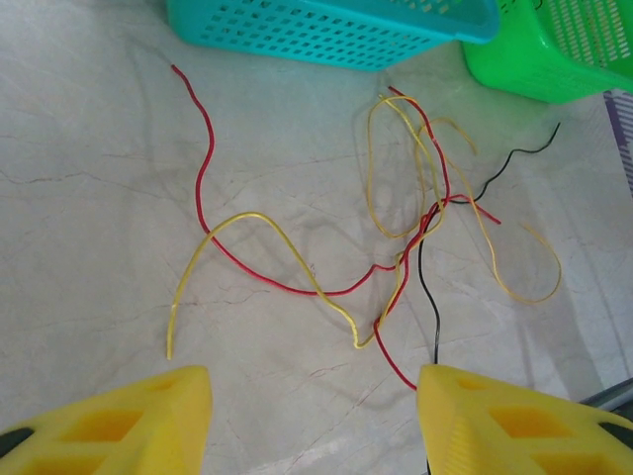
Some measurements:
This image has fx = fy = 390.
Compute the depth of the teal basket at (327, 36) in camera coordinates. Tell me briefly.
Answer:
About 278 millimeters.
What depth would a depth sensor at the camera report for the tabletop at (99, 198)? Answer in a sentence.
Answer:
It's roughly 231 millimeters from the lens.
Which one is more in the foreground, point (264, 150) or point (493, 125)? Tell me briefly.
Answer:
Point (264, 150), by the look of it.
